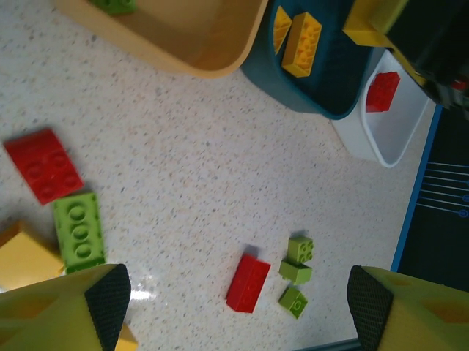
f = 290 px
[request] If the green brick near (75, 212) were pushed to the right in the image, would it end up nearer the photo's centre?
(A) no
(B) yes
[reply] (B)
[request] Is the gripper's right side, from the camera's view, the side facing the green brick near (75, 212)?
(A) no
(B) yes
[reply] (A)
